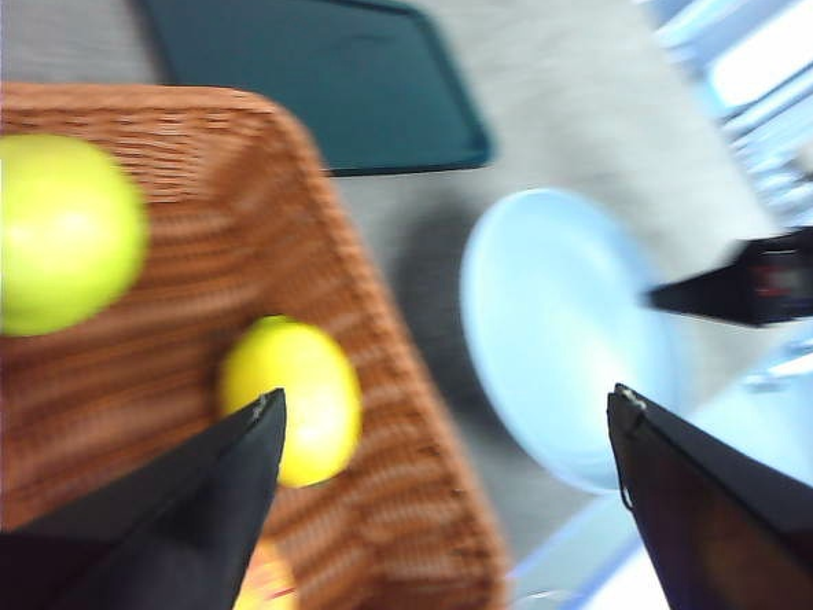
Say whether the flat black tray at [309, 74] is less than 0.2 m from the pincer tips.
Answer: No.
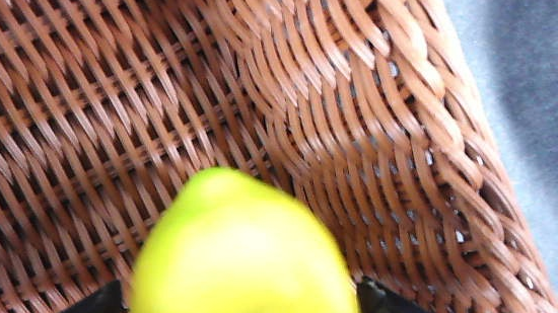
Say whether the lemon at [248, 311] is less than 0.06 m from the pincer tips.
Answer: Yes.
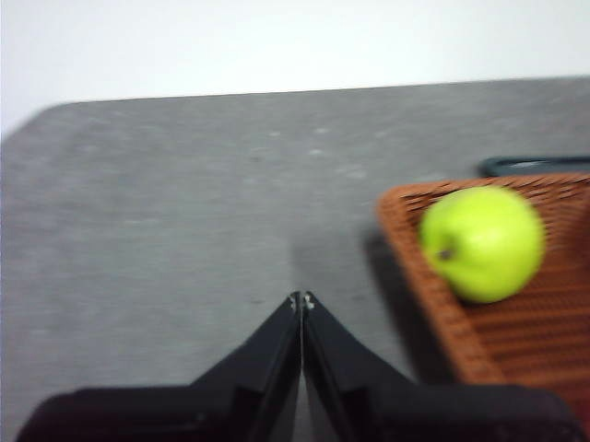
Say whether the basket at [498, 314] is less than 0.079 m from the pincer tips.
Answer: No.
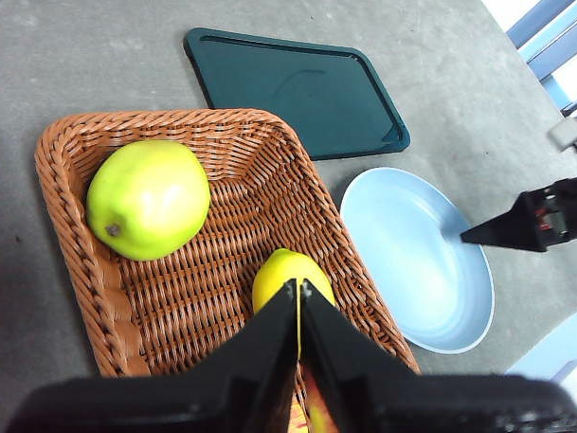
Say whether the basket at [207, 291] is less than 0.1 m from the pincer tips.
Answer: No.
